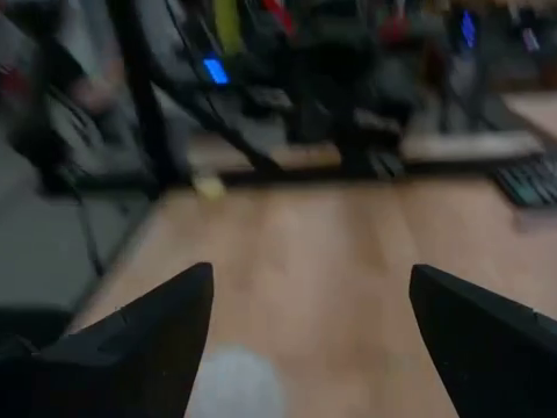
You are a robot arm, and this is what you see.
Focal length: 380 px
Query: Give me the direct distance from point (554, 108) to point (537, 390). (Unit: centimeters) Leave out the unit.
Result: 110.8
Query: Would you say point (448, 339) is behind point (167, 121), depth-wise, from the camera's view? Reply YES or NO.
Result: NO.
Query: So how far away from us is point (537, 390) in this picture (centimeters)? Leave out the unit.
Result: 6.2
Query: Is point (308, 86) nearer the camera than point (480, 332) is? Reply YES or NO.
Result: NO.
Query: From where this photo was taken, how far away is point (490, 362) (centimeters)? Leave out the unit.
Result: 7.3
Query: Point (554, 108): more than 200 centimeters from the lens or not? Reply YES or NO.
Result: NO.
